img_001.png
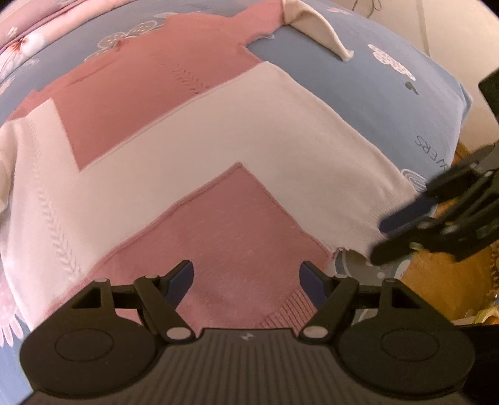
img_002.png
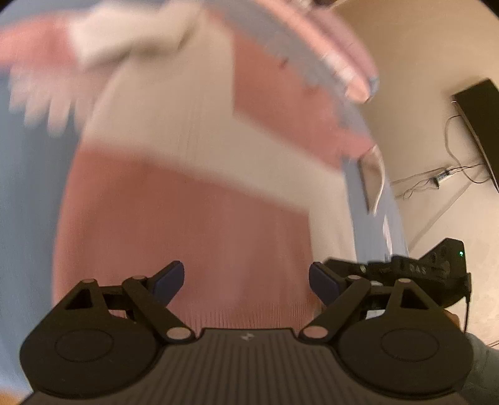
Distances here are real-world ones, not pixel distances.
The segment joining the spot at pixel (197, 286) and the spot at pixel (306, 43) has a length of 95.5 cm.
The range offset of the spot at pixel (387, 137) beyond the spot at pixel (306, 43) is 69.1 cm.
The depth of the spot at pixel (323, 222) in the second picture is 33.7 cm.
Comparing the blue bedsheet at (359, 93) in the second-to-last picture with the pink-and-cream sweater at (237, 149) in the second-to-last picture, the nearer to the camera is the pink-and-cream sweater.
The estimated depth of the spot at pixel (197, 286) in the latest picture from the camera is 17.2 cm.
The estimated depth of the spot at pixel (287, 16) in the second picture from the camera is 62.9 cm.
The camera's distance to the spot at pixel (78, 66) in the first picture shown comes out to 28.7 cm.
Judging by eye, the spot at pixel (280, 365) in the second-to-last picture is 4.6 cm from the camera.
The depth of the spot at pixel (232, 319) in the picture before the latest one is 15.8 cm.
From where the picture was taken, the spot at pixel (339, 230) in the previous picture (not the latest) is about 19.5 cm away.
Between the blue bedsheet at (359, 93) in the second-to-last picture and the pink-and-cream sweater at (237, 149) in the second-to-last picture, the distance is 22.2 cm.
